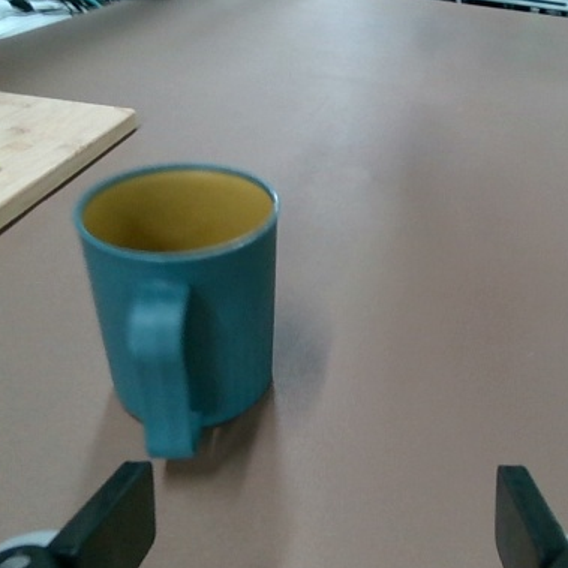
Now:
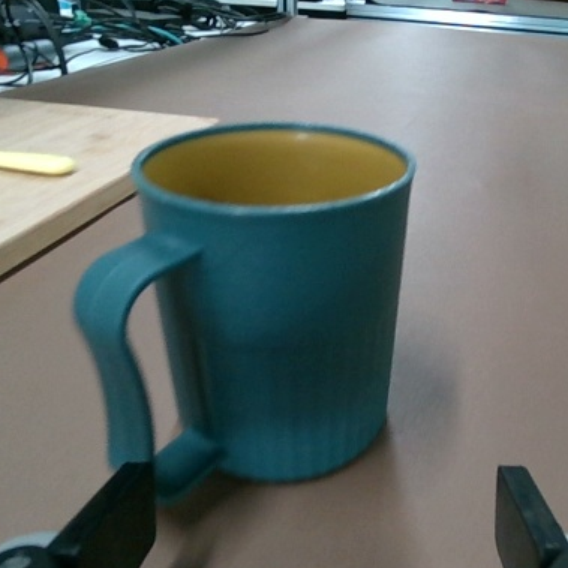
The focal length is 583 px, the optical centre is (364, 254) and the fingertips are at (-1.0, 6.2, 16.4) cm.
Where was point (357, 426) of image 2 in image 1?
[242, 393]
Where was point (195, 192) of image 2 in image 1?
[123, 238]
